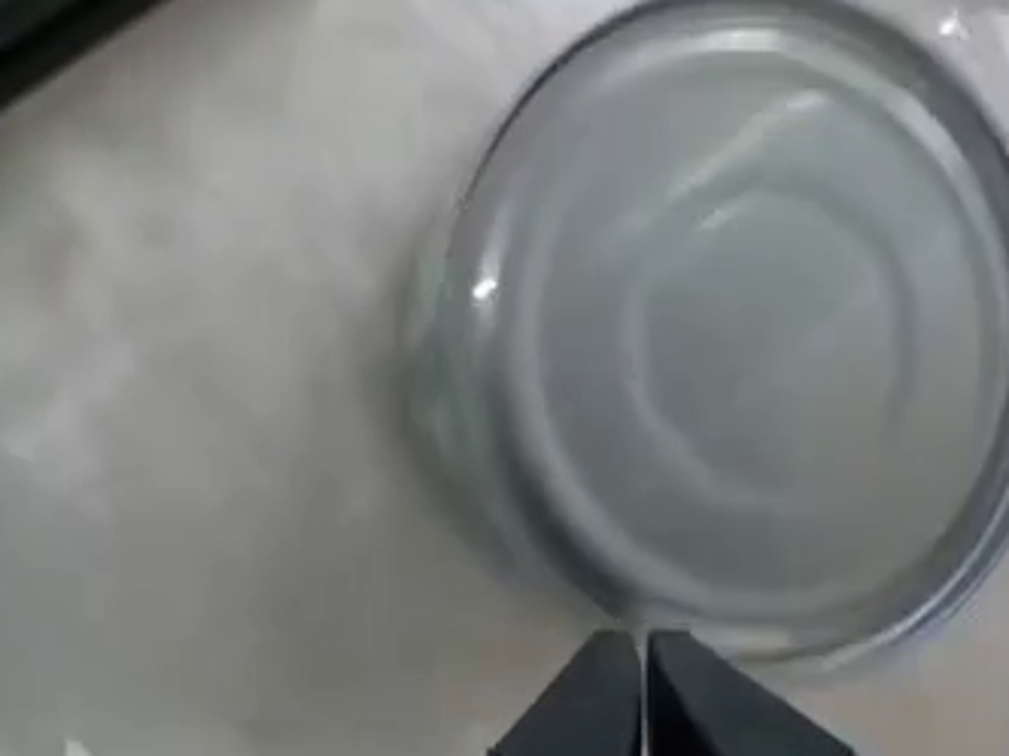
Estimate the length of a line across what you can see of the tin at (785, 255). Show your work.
Physical size ≈ 10.0 cm
Endpoints: (608, 611), (898, 32)
Size in pixels = √((898 − 608)² + (611 − 32)²) = 648 px
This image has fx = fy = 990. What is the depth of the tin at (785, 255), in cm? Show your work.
Distance from the camera = focal length × physical size ÷ size in pixels = 990 × 10.0 ÷ 648 = 15.3 cm
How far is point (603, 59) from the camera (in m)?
0.138
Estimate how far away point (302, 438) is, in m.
0.136
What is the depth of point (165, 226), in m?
0.130
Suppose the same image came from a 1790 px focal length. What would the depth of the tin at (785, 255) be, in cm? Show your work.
Distance from the camera = focal length × physical size ÷ size in pixels = 1790 × 10.0 ÷ 648 = 27.6 cm
